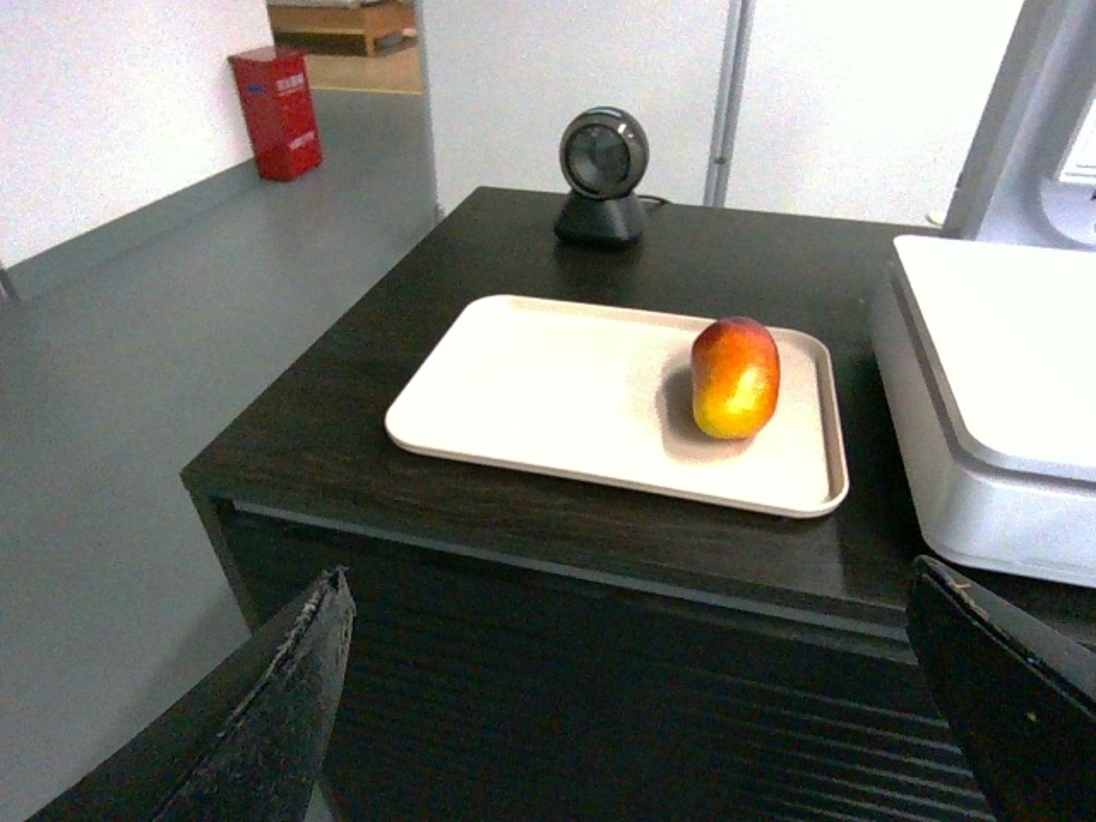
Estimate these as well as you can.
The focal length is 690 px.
If the gripper traveled in a straight line from the camera to each object, which trip would be longer, the round black scanner or the dark red mango?
the round black scanner
Were the dark red mango exchanged with an item placed at the very middle of the picture, in which direction, right or left, would the dark red mango be carried?
left
To get the dark red mango out of the picture by the longest sideways route, do I slide it left or right?
left
Switching sharp focus from the round black scanner to the dark red mango, should the focus distance move farther or nearer?
nearer
